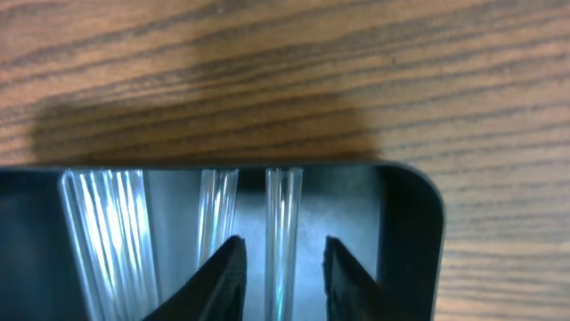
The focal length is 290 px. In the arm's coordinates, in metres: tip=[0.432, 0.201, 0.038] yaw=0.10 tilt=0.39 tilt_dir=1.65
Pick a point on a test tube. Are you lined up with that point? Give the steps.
Test tube: at (283, 179)
Going straight down, the gripper lands at: (292, 200)
Offset right in the image ≈ -0.005 m
Offset up in the image ≈ 0.011 m
Image right, in the arm's axes = (cos(yaw), sin(yaw)) = (cos(0.10), sin(0.10)) = (0.995, 0.100)
Image up, in the arm's axes = (-sin(yaw), cos(yaw)) = (-0.100, 0.995)
Move = offset right * image right + offset up * image up = -0.005 * (0.995, 0.100) + 0.011 * (-0.100, 0.995) = (-0.006, 0.010) m
New position = tip + move = (0.432, 0.201) + (-0.006, 0.010) = (0.426, 0.211) m
Distance to move = sqrt((-0.006)^2 + 0.010^2) = 0.012 m
Lined up (within 0.02 m)? 0.012 < 0.02, so yes
